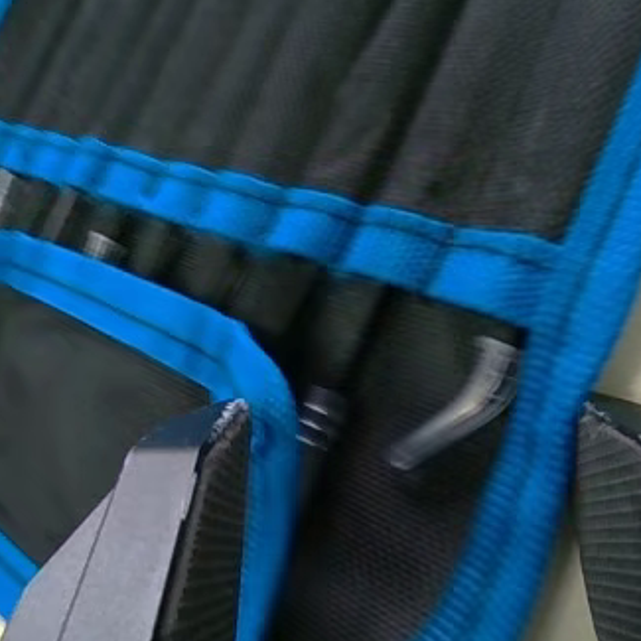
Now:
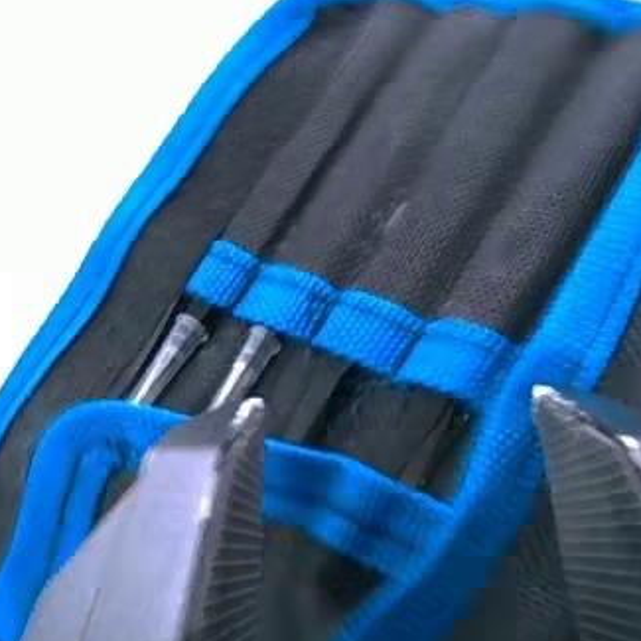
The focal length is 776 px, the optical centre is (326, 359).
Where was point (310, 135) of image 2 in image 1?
[36, 49]
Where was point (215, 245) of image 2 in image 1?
out of view
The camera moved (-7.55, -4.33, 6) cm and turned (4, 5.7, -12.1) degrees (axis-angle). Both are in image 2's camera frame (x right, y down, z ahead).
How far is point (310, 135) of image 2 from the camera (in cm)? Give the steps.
Match in image 1: (36, 49)
Lens distortion: small
Corrected for the turn = (36, 49) rotated by (-4, -5.7, 12.1) degrees = (23, 37)
Disparity in x = 23 - 310 = -287 px
Pixels from centre = 23 - 326 = -303 px
Depth = (focal length * move right - pixels from centre * move ahead) / disparity = (776 * (-7.55) - (-303) * 6) / (-287) = (-5858.8 - (-1818)) / (-287) = -4040.8 / (-287) = 14.1 cm
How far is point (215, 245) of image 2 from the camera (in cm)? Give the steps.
Match in image 1: out of view, so can't triangulate
Depth by eye ≈ 14.1 cm
